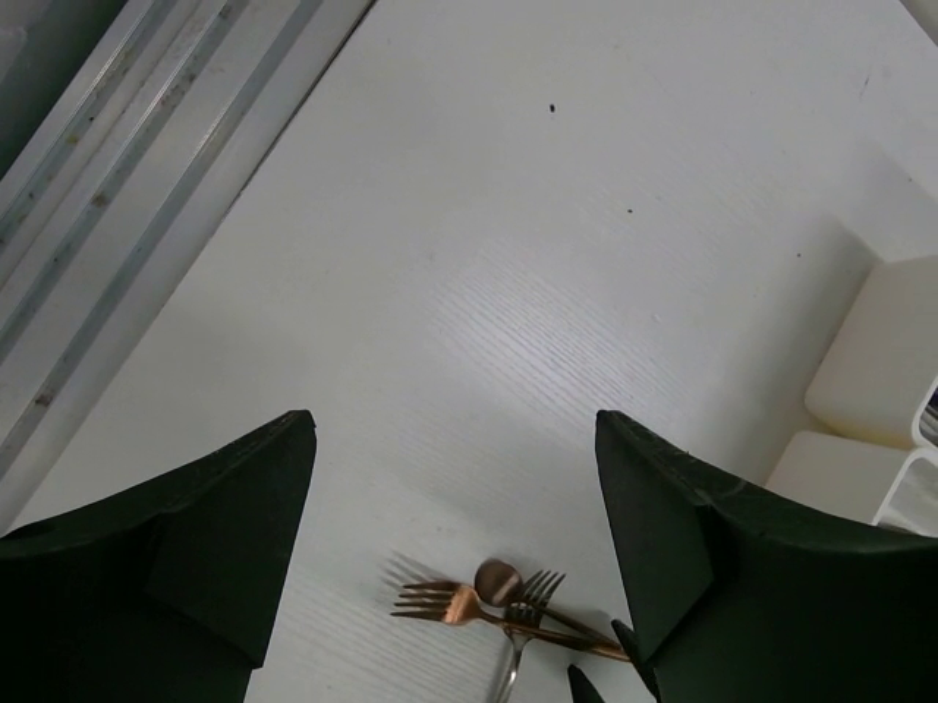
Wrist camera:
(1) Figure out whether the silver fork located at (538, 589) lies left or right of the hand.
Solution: right
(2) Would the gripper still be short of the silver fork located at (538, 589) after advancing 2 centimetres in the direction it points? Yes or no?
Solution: Yes.
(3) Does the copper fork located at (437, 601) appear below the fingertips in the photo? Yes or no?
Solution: Yes.
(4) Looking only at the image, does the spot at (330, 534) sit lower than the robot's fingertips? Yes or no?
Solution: Yes.
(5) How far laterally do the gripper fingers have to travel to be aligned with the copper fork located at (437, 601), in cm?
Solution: left 1.6
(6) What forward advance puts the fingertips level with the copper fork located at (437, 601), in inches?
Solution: 1.0
